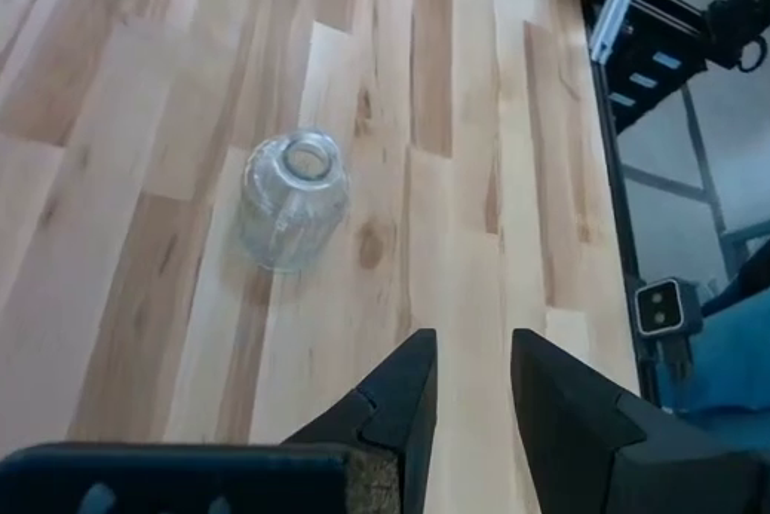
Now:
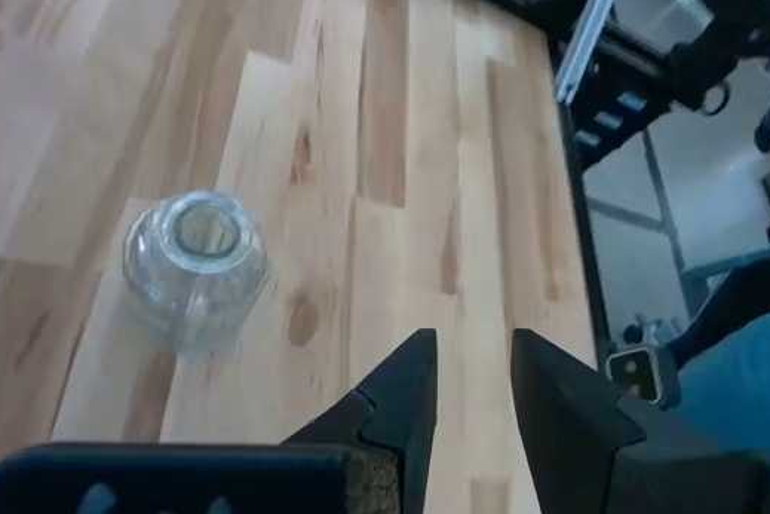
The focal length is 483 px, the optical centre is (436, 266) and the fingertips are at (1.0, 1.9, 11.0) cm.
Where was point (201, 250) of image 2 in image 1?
[302, 173]
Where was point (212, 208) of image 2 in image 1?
[311, 140]
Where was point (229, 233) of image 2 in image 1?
[322, 161]
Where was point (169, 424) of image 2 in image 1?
[271, 326]
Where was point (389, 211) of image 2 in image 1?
[439, 161]
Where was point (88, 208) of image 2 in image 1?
[199, 154]
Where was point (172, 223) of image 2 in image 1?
[283, 150]
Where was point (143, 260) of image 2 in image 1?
[259, 183]
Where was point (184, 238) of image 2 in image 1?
[291, 163]
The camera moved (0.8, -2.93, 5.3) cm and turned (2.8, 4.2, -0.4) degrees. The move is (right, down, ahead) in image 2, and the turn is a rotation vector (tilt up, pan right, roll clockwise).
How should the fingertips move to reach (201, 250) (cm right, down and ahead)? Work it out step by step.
Match in image 1: (302, 173)
Lens distortion: small
Without the rotation = (302, 173) rotated by (-2.8, -4.2, 0.4) degrees = (265, 194)
Parallax in x = 265 - 201 = 64 px
Pixels from centre = 265 - 436 = -171 px
Depth = (focal length * move right - pixels from centre * move ahead) / parallax = (483 * 0.8 - (-171) * 5.3) / 64 = (386.4 - (-906.3)) / 64 = 1292.7 / 64 = 20.2 cm
Right of the camera = (x - centre x) * depth / focal length = (201 - 436) * 20.2 / 483 = -9.8 cm
Down from the camera = (y - centre y) * depth / focal length = (250 - 266) * 20.2 / 483 = -0.7 cm
From the fingertips = (right, down, depth) - fingertips = (-9.8, -0.7, 20.2) - (1.0, 1.9, 11.0) = (-10.8, -2.6, 9.2) cm
Is that point where the fingertips would close? no
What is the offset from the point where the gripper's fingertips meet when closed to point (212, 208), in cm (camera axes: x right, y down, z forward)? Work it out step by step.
Match in image 1: (311, 140)
Lens distortion: small
Without the rotation = (311, 140) rotated by (-2.8, -4.2, 0.4) degrees = (275, 161)
Parallax in x = 275 - 212 = 63 px
Pixels from centre = 275 - 436 = -161 px
Depth = (focal length * move right - pixels from centre * move ahead) / parallax = (483 * 0.8 - (-161) * 5.3) / 63 = (386.4 - (-853.3)) / 63 = 1239.7 / 63 = 19.7 cm
Right of the camera = (x - centre x) * depth / focal length = (212 - 436) * 19.7 / 483 = -9.1 cm
Down from the camera = (y - centre y) * depth / focal length = (208 - 266) * 19.7 / 483 = -2.4 cm
From the fingertips = (right, down, depth) - fingertips = (-9.1, -2.4, 19.7) - (1.0, 1.9, 11.0) = (-10.1, -4.3, 8.7) cm
Is that point where the fingertips would close? no
